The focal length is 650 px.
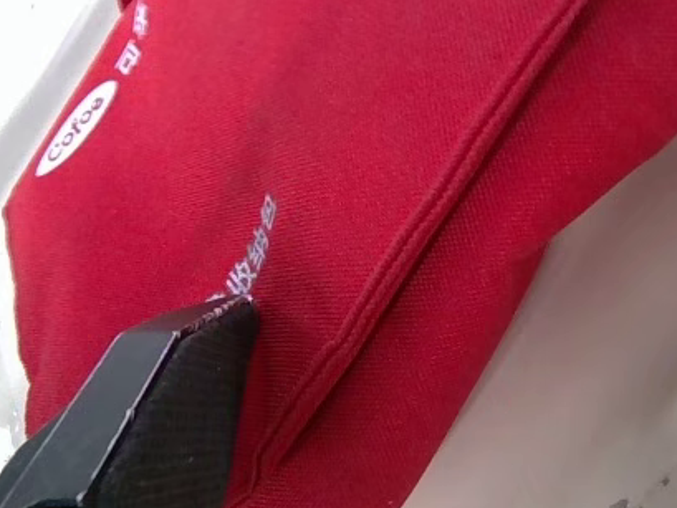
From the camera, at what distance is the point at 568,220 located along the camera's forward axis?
0.093 meters

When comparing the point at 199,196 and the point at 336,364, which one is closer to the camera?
the point at 336,364

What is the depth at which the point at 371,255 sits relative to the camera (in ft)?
0.304

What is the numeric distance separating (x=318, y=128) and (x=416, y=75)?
0.74 inches

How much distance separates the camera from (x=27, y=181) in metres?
0.181

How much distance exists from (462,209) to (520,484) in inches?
2.22

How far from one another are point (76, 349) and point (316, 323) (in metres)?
0.059

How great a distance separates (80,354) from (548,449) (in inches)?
3.58

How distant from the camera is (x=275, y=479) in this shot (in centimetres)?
10.5

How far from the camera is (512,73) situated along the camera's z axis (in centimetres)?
8.4

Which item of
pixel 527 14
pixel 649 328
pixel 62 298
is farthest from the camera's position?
pixel 62 298

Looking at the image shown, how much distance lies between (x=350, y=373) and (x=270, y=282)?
2.2 centimetres

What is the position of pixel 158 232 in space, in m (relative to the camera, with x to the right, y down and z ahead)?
(-0.035, -0.004, 0.131)

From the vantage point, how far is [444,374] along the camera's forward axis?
0.098m

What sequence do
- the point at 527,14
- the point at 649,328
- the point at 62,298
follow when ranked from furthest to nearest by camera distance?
1. the point at 62,298
2. the point at 649,328
3. the point at 527,14

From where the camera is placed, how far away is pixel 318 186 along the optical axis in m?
0.103

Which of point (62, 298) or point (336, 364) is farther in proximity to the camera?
point (62, 298)

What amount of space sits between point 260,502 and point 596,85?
8.2 cm

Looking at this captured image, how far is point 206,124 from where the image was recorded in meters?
0.131

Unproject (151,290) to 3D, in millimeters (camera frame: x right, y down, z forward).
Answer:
(-35, 7, 125)

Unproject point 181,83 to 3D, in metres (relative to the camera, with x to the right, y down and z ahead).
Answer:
(-0.033, -0.036, 0.143)

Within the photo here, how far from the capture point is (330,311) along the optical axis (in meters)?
0.096
